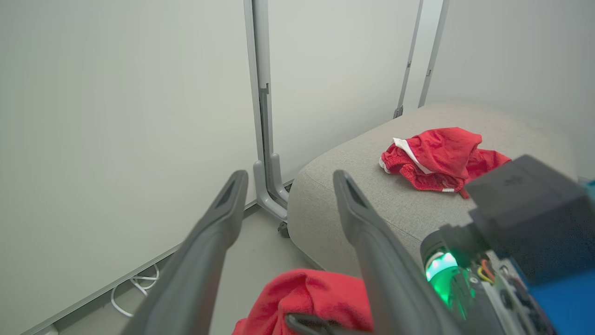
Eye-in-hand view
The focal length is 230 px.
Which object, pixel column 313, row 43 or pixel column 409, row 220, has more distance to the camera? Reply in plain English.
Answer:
Farther: pixel column 313, row 43
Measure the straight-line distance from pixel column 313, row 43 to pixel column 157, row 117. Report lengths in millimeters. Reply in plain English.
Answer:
Best guess: 566 mm.
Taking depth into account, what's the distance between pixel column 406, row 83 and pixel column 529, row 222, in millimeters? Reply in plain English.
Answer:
approx 1642 mm
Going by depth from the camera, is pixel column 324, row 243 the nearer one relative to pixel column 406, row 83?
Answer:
Yes
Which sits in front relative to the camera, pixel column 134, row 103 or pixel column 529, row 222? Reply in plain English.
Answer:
Pixel column 529, row 222 is nearer.
